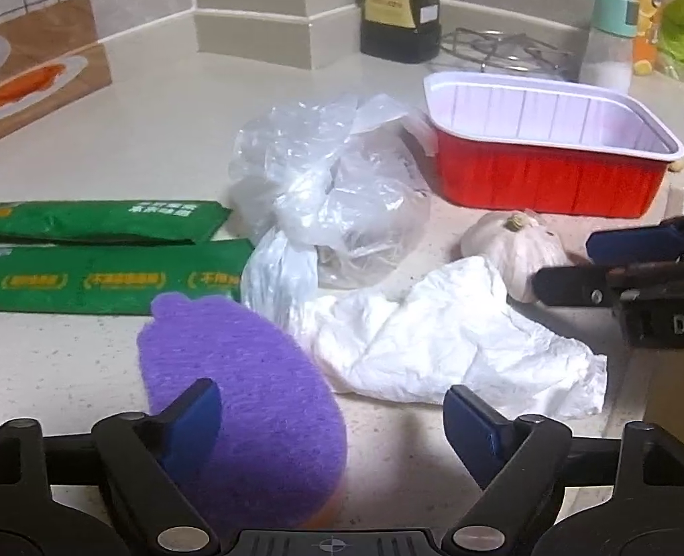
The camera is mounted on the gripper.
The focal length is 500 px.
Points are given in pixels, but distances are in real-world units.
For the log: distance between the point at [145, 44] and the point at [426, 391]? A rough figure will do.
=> approx. 54 centimeters
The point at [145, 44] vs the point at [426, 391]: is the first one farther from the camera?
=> yes
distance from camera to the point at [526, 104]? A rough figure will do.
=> approx. 34 centimeters
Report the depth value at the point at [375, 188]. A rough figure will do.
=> approx. 24 centimeters
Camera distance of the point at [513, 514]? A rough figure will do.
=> approx. 7 centimeters
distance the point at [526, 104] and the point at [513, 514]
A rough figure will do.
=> approx. 34 centimeters
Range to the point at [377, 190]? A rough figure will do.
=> approx. 24 centimeters
